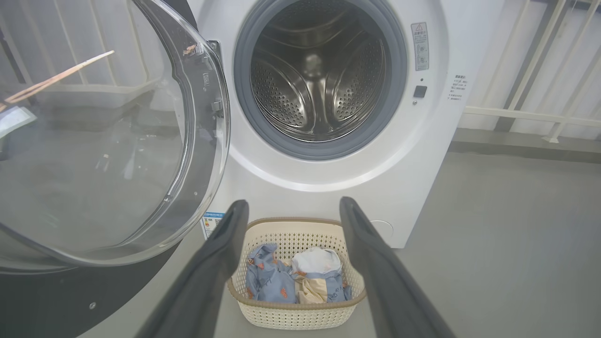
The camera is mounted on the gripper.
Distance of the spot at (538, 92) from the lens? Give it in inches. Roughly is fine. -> 48 in
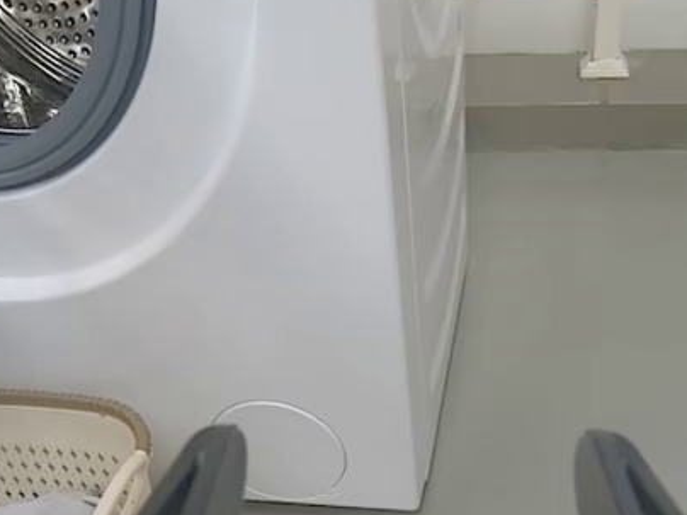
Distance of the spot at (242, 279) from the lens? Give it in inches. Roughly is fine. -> 22 in
